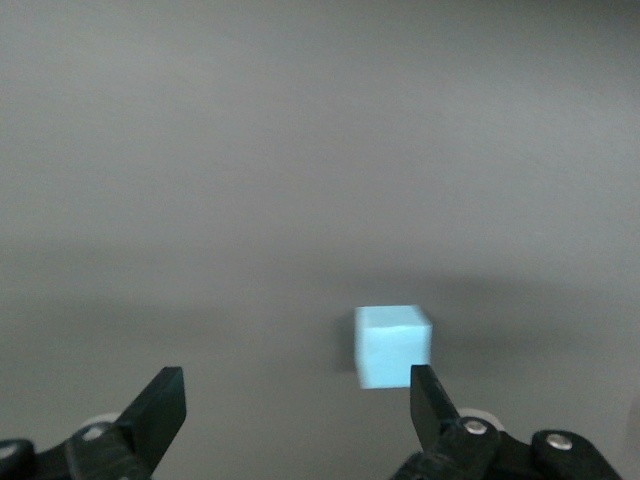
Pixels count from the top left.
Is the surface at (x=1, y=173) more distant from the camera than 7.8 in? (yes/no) Yes.
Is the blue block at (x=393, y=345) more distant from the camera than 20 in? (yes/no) No.
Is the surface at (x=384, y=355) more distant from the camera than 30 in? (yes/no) No.
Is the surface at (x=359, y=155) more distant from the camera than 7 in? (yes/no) Yes.
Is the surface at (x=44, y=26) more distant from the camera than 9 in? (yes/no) Yes.
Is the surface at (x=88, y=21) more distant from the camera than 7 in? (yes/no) Yes.
